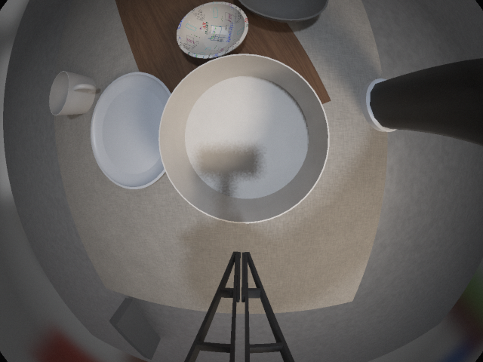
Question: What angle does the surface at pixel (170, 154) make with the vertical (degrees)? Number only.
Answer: 0

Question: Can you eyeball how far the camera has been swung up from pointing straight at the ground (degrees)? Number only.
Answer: 16

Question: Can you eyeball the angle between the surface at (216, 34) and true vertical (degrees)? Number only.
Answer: 90

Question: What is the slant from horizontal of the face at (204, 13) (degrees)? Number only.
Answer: 60

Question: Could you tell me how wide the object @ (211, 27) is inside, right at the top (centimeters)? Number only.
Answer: 9

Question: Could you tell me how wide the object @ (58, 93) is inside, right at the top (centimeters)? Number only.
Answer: 9

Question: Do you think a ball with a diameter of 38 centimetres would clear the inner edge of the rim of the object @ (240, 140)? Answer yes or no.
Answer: No.

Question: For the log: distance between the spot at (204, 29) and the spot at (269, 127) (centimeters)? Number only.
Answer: 19

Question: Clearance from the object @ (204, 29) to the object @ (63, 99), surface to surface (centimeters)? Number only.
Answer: 18

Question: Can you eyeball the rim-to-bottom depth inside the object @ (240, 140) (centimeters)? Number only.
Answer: 8

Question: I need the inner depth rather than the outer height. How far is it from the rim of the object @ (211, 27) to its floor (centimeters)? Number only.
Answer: 4

